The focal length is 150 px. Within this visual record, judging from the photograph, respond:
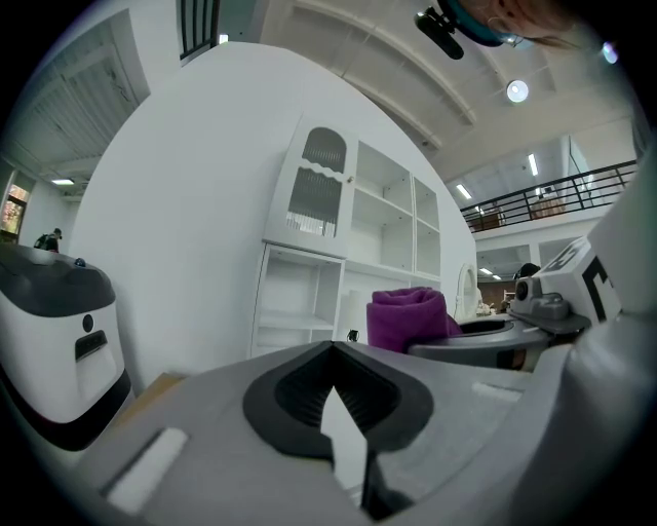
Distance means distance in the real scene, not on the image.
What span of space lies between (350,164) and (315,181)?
0.203 m

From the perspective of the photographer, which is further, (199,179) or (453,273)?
(453,273)

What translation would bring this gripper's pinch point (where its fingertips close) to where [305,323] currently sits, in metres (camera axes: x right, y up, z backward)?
(-0.099, -0.153, -0.418)

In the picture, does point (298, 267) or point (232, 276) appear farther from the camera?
point (298, 267)

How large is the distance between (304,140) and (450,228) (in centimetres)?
170.6

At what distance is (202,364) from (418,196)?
161.4 cm

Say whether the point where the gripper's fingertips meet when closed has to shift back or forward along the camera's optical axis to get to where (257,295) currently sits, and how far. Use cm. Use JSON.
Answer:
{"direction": "forward", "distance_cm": 33.2}

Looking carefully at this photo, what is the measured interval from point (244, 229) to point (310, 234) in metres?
0.362

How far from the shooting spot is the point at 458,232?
1.556 m

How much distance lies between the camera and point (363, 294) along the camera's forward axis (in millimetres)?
676

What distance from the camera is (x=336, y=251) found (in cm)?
54.2

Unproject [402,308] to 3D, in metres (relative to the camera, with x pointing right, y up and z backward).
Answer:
(0.053, -0.032, -0.107)

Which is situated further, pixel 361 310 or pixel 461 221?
pixel 461 221

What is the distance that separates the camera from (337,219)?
1.830 feet

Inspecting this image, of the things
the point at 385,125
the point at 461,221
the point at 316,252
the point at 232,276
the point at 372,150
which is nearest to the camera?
the point at 316,252

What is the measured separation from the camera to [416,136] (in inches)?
145.83

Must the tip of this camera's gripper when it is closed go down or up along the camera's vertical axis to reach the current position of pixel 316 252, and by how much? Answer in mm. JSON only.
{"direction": "up", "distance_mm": 98}

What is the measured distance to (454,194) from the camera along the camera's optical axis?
14.545 feet

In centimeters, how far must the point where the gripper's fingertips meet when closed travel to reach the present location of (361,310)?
58.1

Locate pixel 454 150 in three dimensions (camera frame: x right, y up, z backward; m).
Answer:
(4.051, 3.780, -3.568)

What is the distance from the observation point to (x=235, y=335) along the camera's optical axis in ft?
1.957

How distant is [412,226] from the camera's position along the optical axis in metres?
0.762

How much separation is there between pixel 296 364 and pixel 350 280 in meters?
0.797

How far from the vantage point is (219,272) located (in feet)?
1.940

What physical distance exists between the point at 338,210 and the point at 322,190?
9.4 centimetres

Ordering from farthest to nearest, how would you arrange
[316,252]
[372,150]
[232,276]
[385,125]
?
[385,125]
[372,150]
[232,276]
[316,252]

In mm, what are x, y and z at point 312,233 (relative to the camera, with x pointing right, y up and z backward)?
(-62, 106, -510)
